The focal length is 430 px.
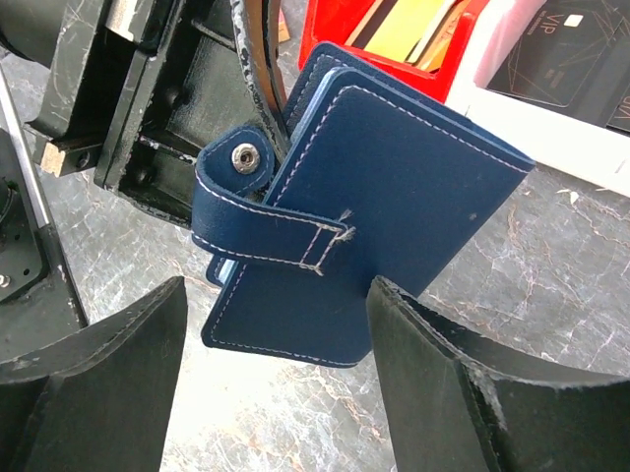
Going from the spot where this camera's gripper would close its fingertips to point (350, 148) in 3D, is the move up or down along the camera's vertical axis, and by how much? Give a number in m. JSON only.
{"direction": "up", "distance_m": 0.042}

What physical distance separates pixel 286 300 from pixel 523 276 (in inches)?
7.29

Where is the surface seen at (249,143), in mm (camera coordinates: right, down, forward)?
(-22, -31, 140)

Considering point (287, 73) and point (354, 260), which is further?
point (287, 73)

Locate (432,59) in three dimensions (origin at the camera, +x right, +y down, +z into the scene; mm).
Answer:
(87, -132, 325)

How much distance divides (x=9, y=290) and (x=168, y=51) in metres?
0.311

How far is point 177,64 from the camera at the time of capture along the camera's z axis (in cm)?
12.9

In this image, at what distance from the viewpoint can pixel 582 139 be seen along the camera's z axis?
25.4 cm

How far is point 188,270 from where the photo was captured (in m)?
0.315

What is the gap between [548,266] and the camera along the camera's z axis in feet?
0.885

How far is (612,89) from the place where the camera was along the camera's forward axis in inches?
11.22

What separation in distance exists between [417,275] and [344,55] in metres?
0.078

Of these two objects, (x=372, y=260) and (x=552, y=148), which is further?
(x=552, y=148)

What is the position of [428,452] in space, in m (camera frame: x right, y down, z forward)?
(0.024, 0.046, 0.091)

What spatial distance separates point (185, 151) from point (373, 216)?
6.6 centimetres

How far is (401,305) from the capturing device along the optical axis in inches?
4.49

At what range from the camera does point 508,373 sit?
0.071 metres

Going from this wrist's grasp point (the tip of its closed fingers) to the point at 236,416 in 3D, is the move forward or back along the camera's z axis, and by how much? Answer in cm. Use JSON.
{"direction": "forward", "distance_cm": 11.8}

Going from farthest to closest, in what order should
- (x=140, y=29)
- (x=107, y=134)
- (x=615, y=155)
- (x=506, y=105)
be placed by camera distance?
(x=506, y=105)
(x=615, y=155)
(x=107, y=134)
(x=140, y=29)

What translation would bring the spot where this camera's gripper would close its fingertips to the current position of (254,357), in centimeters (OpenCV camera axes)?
(-2.7, 6.4, 13.2)

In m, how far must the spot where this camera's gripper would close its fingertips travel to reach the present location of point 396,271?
0.042

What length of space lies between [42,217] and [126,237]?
0.097 metres

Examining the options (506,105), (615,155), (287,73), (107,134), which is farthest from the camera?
(287,73)

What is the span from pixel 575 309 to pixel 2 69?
609 mm

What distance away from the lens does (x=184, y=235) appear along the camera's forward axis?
1.080 feet

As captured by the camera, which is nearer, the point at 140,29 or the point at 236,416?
the point at 140,29

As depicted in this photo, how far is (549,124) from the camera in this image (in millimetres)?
260
